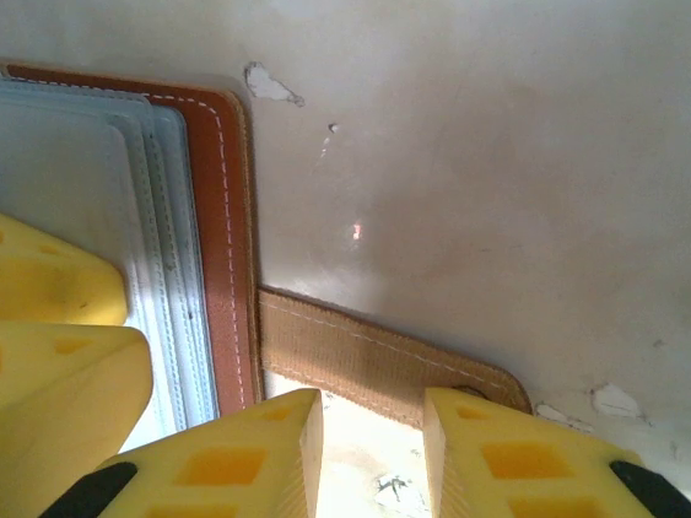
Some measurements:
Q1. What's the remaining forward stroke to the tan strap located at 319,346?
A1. Around 13 mm

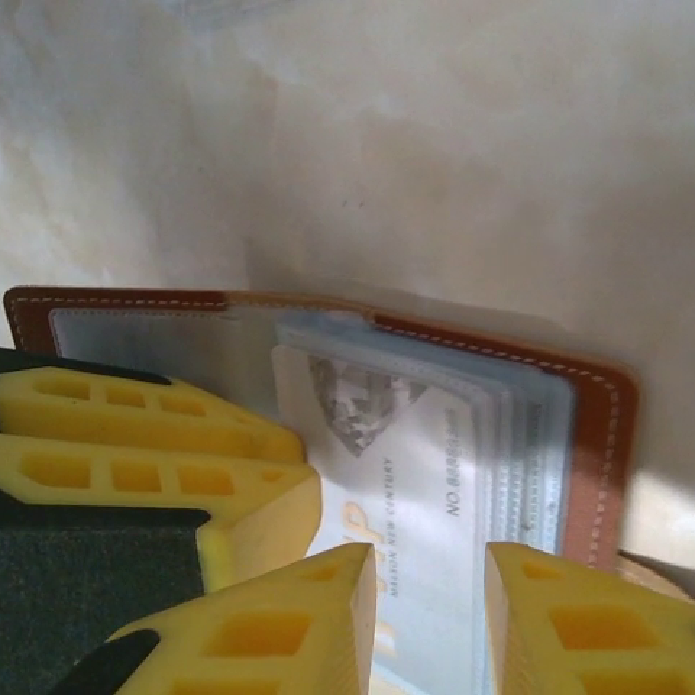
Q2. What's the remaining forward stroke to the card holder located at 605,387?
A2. Around 20 mm

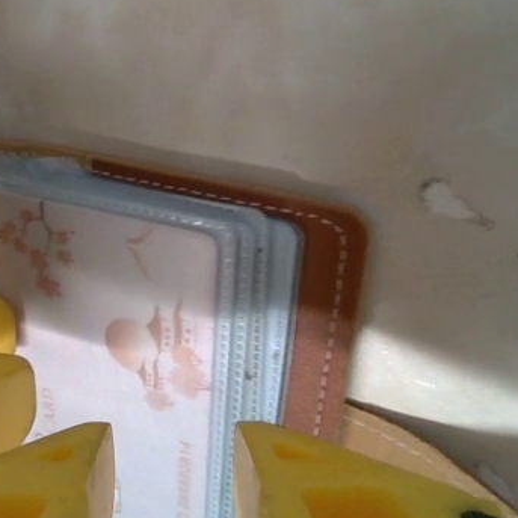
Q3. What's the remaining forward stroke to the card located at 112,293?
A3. Around 35 mm

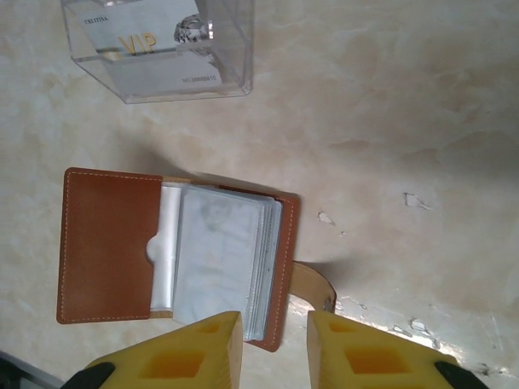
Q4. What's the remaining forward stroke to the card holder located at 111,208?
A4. Around 126 mm

